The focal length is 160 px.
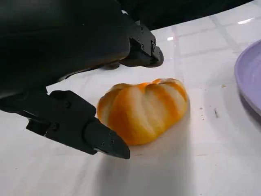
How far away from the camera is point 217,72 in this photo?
221 mm

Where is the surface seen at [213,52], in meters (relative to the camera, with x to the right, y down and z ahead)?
(0.132, -0.075, 0.261)

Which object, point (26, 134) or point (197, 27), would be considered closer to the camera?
point (26, 134)

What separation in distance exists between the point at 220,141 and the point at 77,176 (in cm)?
14.6

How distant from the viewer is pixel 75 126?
0.285 feet

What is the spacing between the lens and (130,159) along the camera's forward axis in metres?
0.16

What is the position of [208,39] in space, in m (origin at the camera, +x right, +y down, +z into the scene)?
(0.143, -0.112, 0.301)

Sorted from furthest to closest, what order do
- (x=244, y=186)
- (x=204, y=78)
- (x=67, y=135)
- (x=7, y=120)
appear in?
(x=7, y=120) > (x=204, y=78) > (x=244, y=186) > (x=67, y=135)

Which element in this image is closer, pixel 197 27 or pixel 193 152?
pixel 193 152

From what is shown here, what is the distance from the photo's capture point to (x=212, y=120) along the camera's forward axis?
6.53 inches

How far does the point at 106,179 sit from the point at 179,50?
0.25 m

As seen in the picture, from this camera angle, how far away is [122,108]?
145 millimetres

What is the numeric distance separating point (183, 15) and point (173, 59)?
0.38 meters

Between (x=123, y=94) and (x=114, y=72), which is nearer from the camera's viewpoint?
(x=123, y=94)

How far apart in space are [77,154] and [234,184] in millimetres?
158

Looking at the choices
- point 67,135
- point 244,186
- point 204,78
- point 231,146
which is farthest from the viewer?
point 204,78

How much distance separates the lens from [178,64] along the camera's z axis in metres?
0.27

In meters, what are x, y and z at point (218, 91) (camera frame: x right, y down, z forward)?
(0.104, -0.009, 0.193)

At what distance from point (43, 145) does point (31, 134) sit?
0.05 metres

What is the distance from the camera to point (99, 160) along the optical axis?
0.17 metres

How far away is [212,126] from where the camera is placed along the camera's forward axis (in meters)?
0.16

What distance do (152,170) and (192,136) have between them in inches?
2.03

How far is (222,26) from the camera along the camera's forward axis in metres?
0.32
